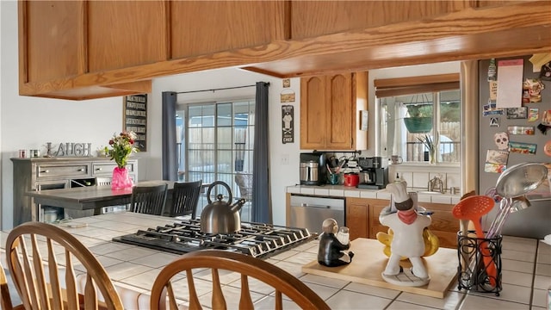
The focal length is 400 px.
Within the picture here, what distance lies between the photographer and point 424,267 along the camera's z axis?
1.17 metres

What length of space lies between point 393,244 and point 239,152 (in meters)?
4.39

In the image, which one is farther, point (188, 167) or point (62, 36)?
point (188, 167)

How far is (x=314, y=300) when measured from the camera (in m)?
0.73

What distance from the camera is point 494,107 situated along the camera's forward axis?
1973 millimetres

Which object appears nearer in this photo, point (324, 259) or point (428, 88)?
point (324, 259)

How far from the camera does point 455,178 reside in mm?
3943

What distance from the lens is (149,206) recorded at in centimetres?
362

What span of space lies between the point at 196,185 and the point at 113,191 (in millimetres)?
797

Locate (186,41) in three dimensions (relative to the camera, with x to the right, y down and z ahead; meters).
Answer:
(-0.30, -0.38, 1.35)

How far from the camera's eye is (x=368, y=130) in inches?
174

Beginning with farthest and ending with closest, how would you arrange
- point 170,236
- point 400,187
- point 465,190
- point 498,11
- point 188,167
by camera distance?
1. point 188,167
2. point 465,190
3. point 170,236
4. point 400,187
5. point 498,11

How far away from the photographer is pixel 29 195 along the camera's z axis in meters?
3.73

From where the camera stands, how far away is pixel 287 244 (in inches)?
66.6

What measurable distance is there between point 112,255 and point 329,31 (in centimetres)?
120

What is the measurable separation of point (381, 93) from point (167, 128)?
3272 mm

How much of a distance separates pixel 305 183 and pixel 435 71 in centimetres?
178

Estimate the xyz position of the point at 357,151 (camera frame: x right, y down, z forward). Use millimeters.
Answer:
(919, -34, 4457)

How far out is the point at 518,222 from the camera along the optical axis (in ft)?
6.00

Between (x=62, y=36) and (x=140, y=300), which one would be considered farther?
(x=62, y=36)

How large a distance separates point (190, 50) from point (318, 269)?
2.76ft

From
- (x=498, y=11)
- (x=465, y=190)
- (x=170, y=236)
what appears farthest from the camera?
(x=465, y=190)

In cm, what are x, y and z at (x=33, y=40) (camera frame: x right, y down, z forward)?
(-113, -54, 187)
